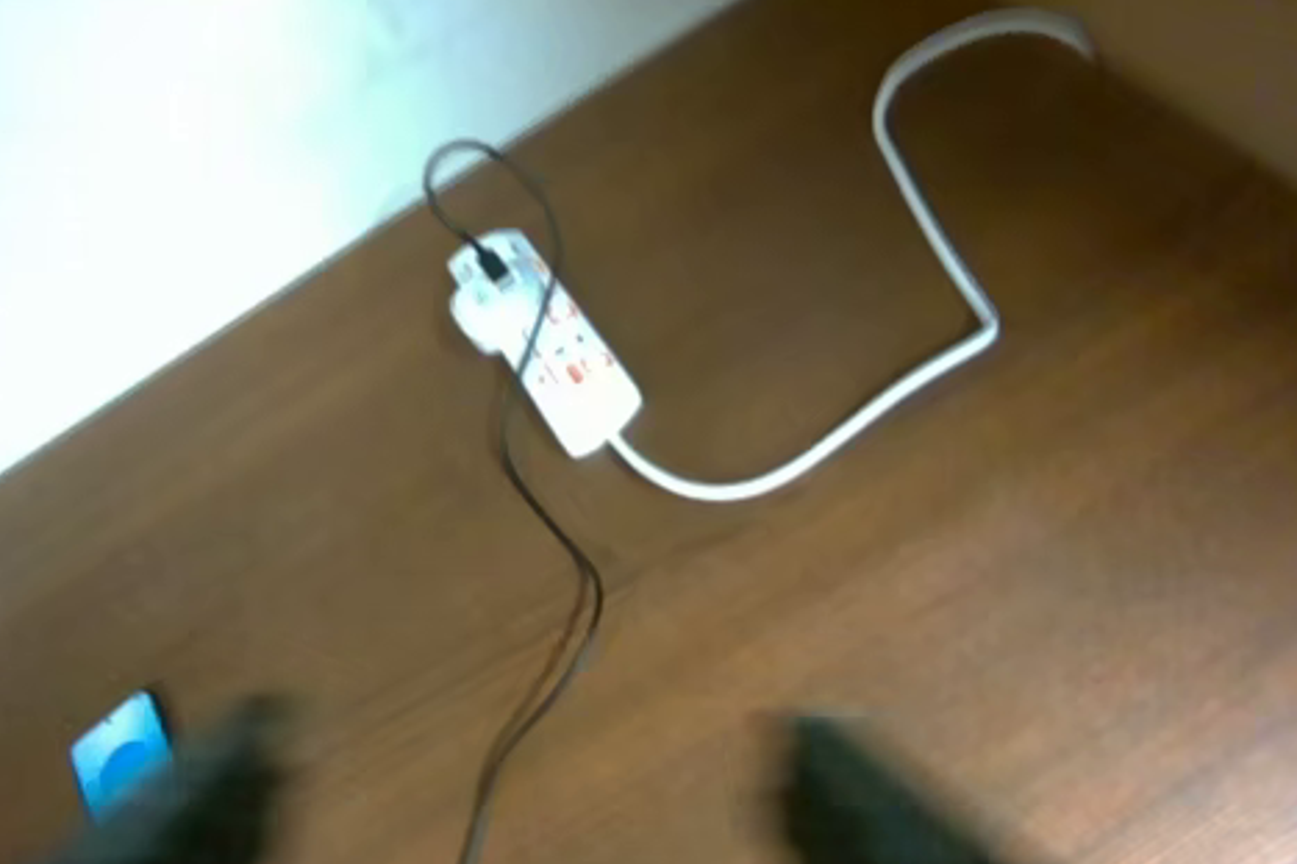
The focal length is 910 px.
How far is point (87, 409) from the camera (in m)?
0.80
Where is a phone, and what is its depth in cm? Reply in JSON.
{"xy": [120, 751], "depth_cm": 63.8}
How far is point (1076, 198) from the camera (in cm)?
61.8
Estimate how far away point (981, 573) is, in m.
0.53
